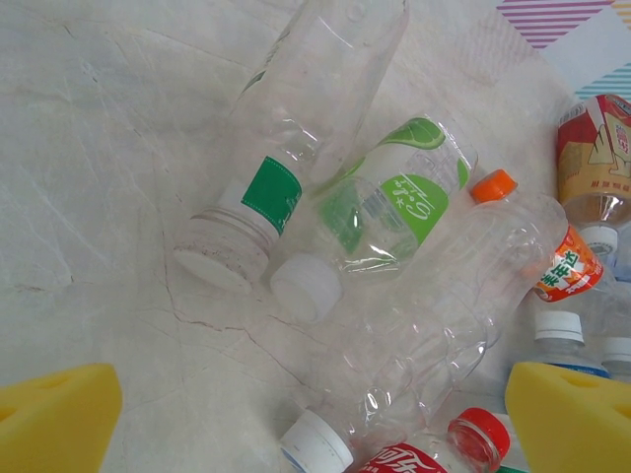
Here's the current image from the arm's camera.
Would choosing the red-cap bottle at pixel (473, 438) be an error if the request was for whichever of the red-cap bottle at pixel (473, 438) and the green-square bottle at pixel (287, 148) is further left in the image?
A: no
B: yes
Answer:
B: yes
Which side of the frame should the arm head for if it wants to touch the red-cap bottle at pixel (473, 438): right or left?
A: left
B: right
Answer:
B: right
Is a leftward move in the image the correct choice for getting from the green-square bottle at pixel (287, 148) to the green-label bottle at pixel (404, 192)?
A: no
B: yes
Answer:
A: no
If y coordinates were measured upward from the bottom edge of the photo, which of the red-cap bottle at pixel (473, 438) or the green-square bottle at pixel (287, 148) would have the larger y?
A: the green-square bottle
B: the red-cap bottle
Answer:
A: the green-square bottle
